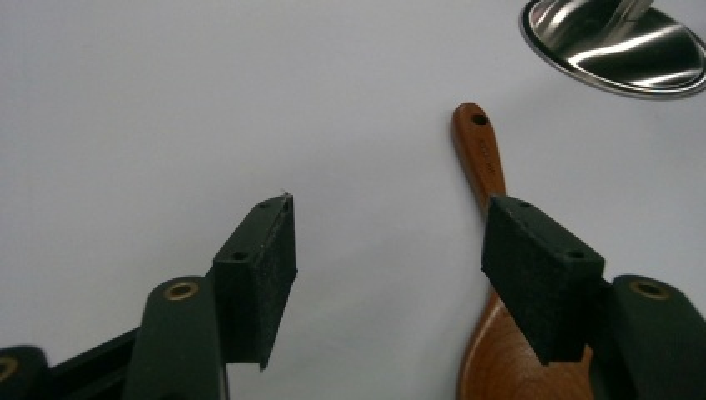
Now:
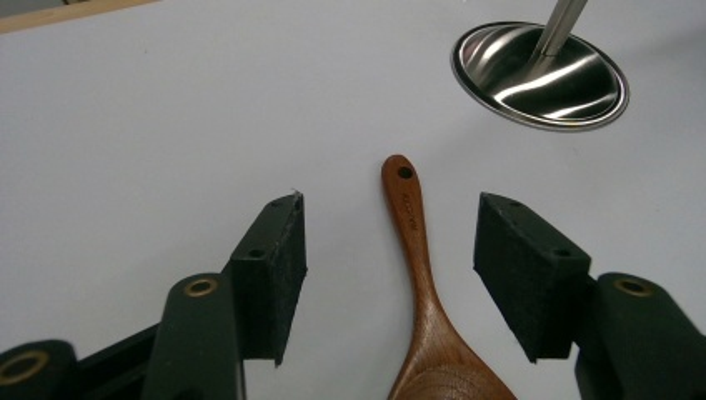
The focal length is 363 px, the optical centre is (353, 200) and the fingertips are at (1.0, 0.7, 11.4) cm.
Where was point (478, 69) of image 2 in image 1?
[549, 30]
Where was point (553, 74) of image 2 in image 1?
[634, 40]
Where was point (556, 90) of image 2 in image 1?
[638, 57]
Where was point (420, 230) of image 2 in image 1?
[498, 176]
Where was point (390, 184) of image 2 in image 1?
[464, 129]
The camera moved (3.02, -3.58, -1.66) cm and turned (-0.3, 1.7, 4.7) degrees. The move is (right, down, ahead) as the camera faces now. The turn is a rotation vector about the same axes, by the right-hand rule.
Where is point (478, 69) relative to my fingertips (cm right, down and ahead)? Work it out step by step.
In image 1: (549, 30)
Lens distortion: small
Without the rotation = (549, 30) rotated by (0.3, -1.7, -4.7) degrees = (521, 15)
Disparity in y = 15 - 69 = -54 px
Pixels from centre = 15 - 200 = -185 px
Depth = (focal length * move down - pixels from centre * move ahead) / disparity = (363 * (-3.58) - (-185) * (-1.66)) / (-54) = (-1299.54 - 307.1) / (-54) = -1606.64 / (-54) = 29.8 cm
Right of the camera = (x - centre x) * depth / focal length = (478 - 353) * 29.8 / 363 = 10.3 cm
Down from the camera = (y - centre y) * depth / focal length = (69 - 200) * 29.8 / 363 = -10.8 cm
Offset = (right, down, depth) - fingertips = (10.3, -10.8, 29.8) - (1.0, 0.7, 11.4) = (9.3, -11.5, 18.4) cm
Between the fingers? no
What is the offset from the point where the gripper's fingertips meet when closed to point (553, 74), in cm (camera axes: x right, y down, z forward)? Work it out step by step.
In image 1: (634, 40)
Lens distortion: small
Without the rotation = (634, 40) rotated by (0.3, -1.7, -4.7) degrees = (604, 20)
Disparity in y = 20 - 74 = -54 px
Pixels from centre = 20 - 200 = -180 px
Depth = (focal length * move down - pixels from centre * move ahead) / disparity = (363 * (-3.58) - (-180) * (-1.66)) / (-54) = (-1299.54 - 298.8) / (-54) = -1598.34 / (-54) = 29.6 cm
Right of the camera ~ 16.5 cm
Down from the camera ~ -10.4 cm
Offset = (right, down, depth) - fingertips = (16.5, -10.4, 29.6) - (1.0, 0.7, 11.4) = (15.5, -11.1, 18.2) cm
Between the fingers? no
